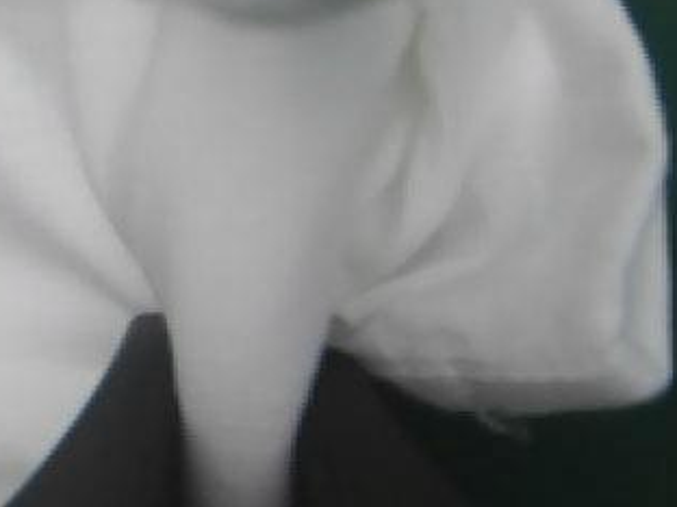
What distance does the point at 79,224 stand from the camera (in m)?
0.143

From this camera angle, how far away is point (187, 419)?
0.100m

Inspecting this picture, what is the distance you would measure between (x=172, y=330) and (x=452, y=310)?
0.104 ft

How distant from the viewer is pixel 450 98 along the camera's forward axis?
0.120 m

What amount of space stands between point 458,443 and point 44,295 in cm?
6.0

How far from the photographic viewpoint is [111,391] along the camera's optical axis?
0.328 ft

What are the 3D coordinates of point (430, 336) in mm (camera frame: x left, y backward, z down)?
(-10, -126, 9)

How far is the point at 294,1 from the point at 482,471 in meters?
0.067

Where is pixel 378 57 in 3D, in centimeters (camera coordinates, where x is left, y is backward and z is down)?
(-0.5, -11.9, -2.2)

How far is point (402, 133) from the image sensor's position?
122mm

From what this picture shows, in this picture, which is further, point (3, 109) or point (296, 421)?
point (3, 109)

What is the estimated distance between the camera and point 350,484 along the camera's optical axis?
0.087 meters

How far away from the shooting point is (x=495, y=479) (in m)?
0.146

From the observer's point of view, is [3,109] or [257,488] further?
[3,109]

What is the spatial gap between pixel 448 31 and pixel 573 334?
0.036m

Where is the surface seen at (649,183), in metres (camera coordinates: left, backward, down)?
(-0.032, -0.117, -0.008)

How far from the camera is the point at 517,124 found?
11.9 cm

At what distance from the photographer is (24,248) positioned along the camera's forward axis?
0.151 m

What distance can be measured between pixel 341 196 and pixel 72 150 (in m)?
0.041
